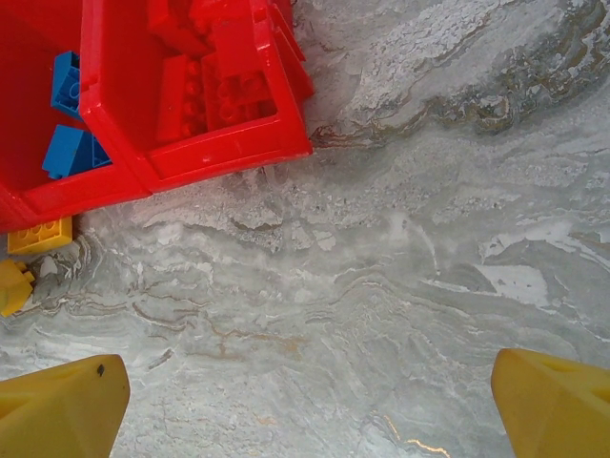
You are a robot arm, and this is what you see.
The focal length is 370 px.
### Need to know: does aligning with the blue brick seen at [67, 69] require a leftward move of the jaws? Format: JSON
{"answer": true}

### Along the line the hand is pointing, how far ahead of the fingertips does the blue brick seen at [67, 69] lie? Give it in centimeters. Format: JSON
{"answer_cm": 26.0}

